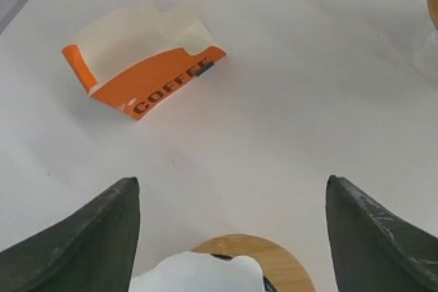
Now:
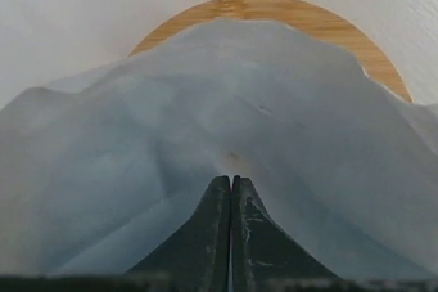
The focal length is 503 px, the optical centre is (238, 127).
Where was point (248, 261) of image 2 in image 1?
on the gripper
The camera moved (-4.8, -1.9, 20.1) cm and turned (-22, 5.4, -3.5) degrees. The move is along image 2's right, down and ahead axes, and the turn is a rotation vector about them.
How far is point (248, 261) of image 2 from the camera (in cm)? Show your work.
Match in image 1: it moves with the camera, so can't triangulate
Depth by eye ≈ 8.5 cm
